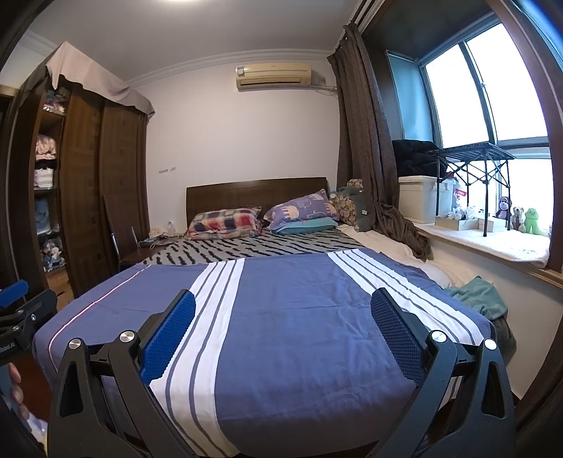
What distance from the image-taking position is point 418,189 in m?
1.194

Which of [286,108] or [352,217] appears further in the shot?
[286,108]

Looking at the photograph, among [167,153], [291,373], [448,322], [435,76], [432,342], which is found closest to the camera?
[432,342]

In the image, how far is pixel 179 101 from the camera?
1.990 m

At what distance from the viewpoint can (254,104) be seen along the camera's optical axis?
2.057 meters

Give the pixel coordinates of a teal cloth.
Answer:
[475,294]

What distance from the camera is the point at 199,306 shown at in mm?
649

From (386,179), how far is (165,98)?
8.319 feet

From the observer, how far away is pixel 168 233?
2198 mm

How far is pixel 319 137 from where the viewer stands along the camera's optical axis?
2.147m

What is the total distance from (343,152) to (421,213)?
1175 mm

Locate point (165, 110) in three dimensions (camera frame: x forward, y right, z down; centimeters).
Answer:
(200.0, -136.1, -143.5)

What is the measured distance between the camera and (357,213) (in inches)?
69.10

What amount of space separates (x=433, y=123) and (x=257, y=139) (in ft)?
6.073

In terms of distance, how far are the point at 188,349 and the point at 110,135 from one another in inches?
80.91

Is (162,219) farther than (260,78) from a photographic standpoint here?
Yes

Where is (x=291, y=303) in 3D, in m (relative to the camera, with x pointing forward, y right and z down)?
(0.654, 0.034, 0.222)

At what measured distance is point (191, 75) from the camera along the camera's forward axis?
6.323ft

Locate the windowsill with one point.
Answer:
(493, 243)
